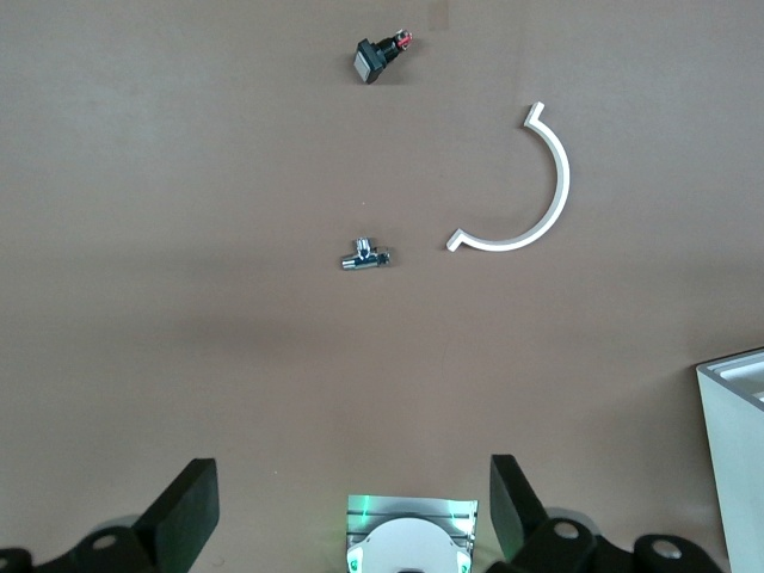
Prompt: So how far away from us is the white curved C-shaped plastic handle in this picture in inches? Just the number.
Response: 22.2

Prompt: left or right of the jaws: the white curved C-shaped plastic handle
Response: right

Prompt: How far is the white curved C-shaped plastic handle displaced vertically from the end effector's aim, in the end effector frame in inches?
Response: up: 3.6

